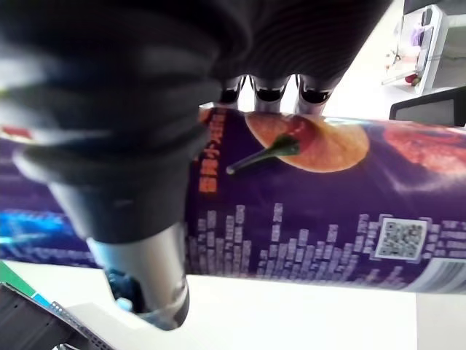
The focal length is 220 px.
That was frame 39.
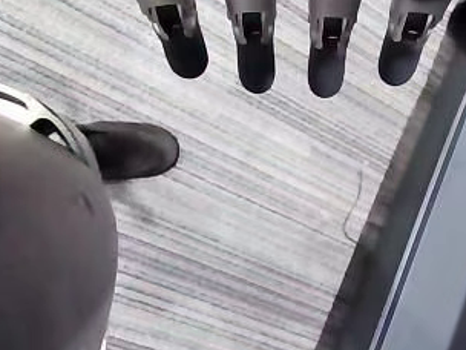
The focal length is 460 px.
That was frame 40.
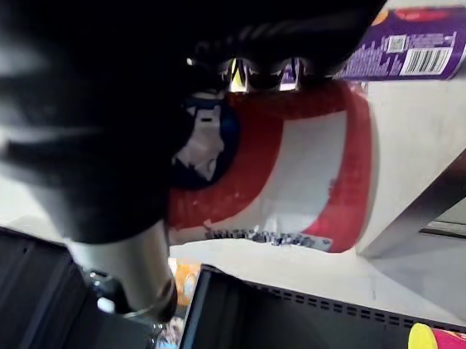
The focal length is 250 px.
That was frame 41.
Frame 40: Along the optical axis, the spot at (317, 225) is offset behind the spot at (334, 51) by 0.50 m.
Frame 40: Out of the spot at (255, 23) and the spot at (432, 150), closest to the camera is the spot at (255, 23).
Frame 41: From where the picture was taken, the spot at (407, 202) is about 0.31 m away.
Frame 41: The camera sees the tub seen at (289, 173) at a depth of 0.09 m.
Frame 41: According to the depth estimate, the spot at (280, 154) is 0.09 m from the camera.
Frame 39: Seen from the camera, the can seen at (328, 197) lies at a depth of 0.08 m.
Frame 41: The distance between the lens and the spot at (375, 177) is 0.09 m.
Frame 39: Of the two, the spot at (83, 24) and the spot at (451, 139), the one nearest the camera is the spot at (83, 24).
